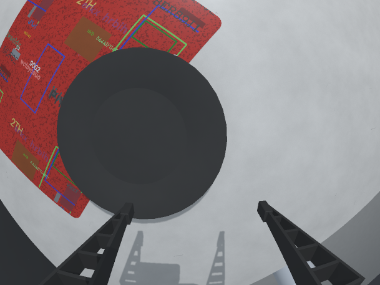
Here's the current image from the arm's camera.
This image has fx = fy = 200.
Which one's further back, the spot at [111, 168] or the spot at [337, 201]? Answer in a sentence.
Answer: Of the spot at [111, 168] and the spot at [337, 201], the one with the larger depth is the spot at [337, 201].
Tell me how far it is between the spot at [198, 33] and the plate at [141, 132]. Use centimeters. Answer in a sentence.
Answer: Between the spot at [198, 33] and the plate at [141, 132], the distance is 12.6 cm.
At what distance from the camera does the plate at [141, 132] appear (centimeters)? Answer in a sentence.
Answer: Along the camera's viewing axis, the plate at [141, 132] is 20.9 cm out.
What's the camera's distance to the spot at [312, 38] (centimeters)? Answer in a sentence.
Answer: The spot at [312, 38] lies at roughly 19.5 cm from the camera.
what depth is the spot at [198, 33] at
Use centimeters. Use a full sentence.
Answer: The distance between the camera and the spot at [198, 33] comes out to 19.1 cm.
How far into the scene is the spot at [281, 33], counting from the camera (centimeters)? Answer in a sentence.
Answer: The distance between the lens and the spot at [281, 33] is 19.3 cm.
Let me know the depth of the spot at [353, 93]. Use centimeters. Answer in a sentence.
Answer: Measured from the camera, the spot at [353, 93] is 21.3 cm away.
What's the 3D distance the spot at [353, 93] to the spot at [111, 168] (centimeters)? Answer in a sentence.
Answer: The segment joining the spot at [353, 93] and the spot at [111, 168] has a length of 35.0 cm.
